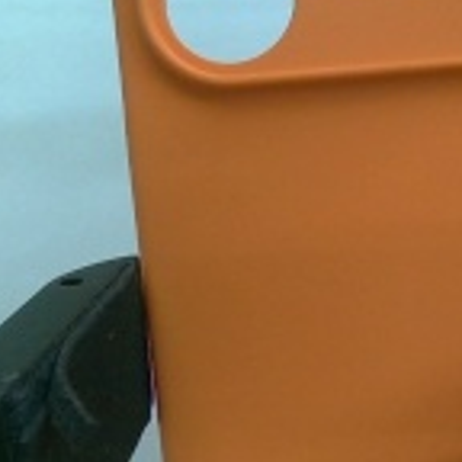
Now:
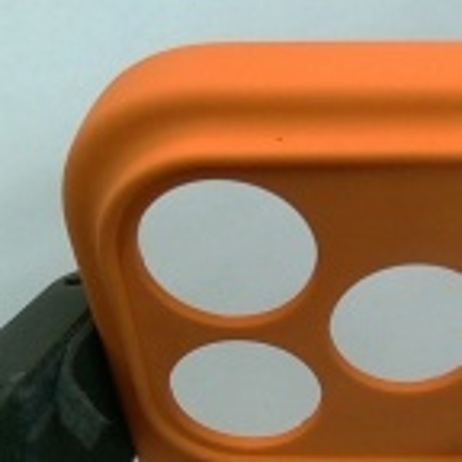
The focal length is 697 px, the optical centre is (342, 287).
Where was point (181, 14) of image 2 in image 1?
hidden
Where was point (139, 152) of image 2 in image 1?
out of view
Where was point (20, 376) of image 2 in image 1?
on the gripper
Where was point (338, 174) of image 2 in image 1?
moved
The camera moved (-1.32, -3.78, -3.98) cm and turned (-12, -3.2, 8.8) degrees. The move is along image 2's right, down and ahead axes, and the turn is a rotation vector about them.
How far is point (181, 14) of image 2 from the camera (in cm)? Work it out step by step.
Match in image 1: hidden, so can't triangulate
Estimated depth ~ 29.7 cm
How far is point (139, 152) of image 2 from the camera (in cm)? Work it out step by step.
Match in image 1: out of view, so can't triangulate
Estimated depth ~ 5.7 cm
